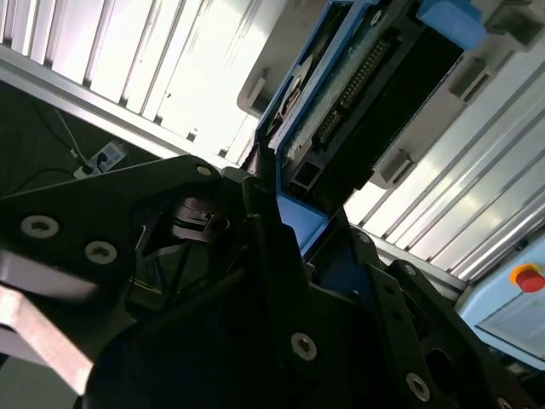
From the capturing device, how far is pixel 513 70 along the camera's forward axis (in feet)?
1.112

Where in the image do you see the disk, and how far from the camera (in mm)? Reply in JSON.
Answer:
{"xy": [366, 95], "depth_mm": 101}

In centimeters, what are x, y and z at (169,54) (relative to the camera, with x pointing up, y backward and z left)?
(14.9, -33.7, 10.2)

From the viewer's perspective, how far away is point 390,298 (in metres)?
0.090

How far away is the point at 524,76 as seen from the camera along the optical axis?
1.121ft

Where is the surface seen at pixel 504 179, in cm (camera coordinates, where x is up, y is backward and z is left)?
(2.8, -40.2, -28.1)

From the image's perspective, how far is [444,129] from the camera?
0.370 metres

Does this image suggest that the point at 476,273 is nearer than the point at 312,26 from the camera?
No

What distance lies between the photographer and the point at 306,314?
70 mm

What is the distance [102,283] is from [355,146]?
3.16 inches

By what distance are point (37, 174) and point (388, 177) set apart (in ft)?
4.670

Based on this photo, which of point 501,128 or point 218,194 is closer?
point 218,194

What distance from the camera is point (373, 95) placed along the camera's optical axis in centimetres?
10.0

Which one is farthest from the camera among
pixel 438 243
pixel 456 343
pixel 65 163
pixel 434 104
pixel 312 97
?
pixel 65 163

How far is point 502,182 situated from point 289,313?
1.439 feet

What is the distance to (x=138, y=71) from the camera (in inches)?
13.62

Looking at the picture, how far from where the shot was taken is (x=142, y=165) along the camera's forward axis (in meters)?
0.095

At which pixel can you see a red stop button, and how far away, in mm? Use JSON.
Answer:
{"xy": [528, 276], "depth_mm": 419}

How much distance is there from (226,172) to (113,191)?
44 millimetres
